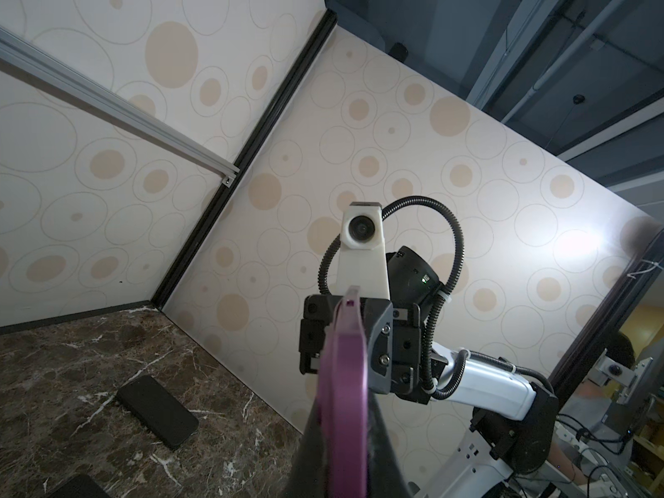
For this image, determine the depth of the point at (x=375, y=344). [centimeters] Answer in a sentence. The point at (x=375, y=344) appears at a camera distance of 20.6 centimeters.
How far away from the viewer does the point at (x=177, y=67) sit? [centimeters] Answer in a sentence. The z-distance from the camera to the point at (x=177, y=67) is 53.5 centimeters.
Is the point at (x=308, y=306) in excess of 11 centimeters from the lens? yep
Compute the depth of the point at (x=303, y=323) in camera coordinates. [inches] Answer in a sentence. The point at (x=303, y=323) has a depth from the camera of 10.0 inches.
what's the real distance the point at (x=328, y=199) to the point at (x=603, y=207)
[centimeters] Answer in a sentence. The distance separating the point at (x=328, y=199) and the point at (x=603, y=207) is roughly 72.0 centimeters.
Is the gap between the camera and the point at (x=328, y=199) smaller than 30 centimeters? nope
